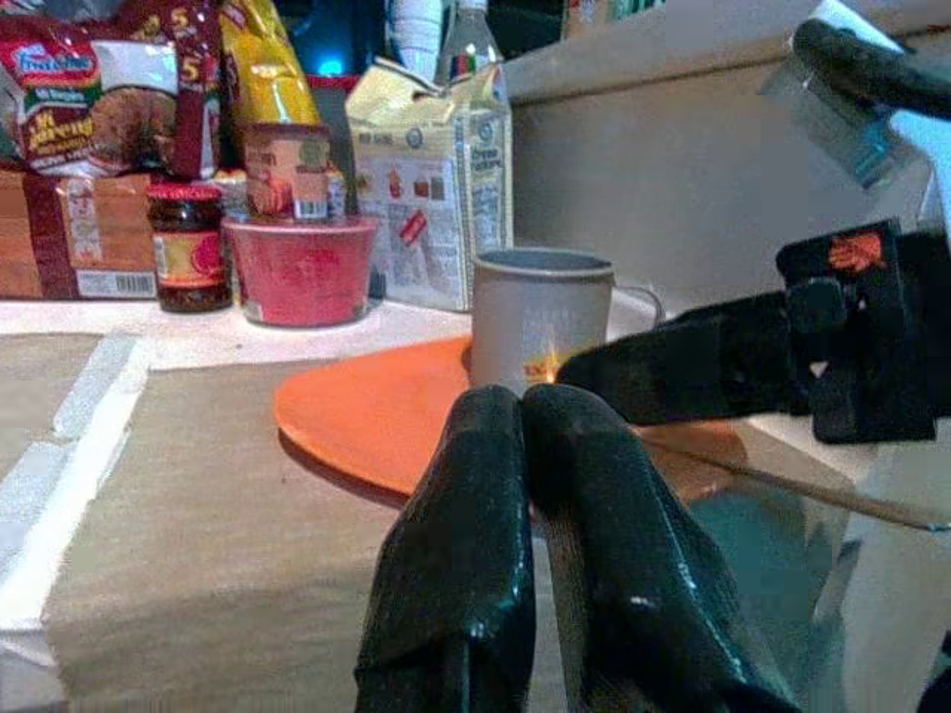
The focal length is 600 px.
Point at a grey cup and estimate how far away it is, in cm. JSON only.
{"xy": [540, 297], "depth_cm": 29.6}
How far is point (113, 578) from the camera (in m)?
0.19
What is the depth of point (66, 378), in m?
0.35
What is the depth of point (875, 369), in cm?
14.8
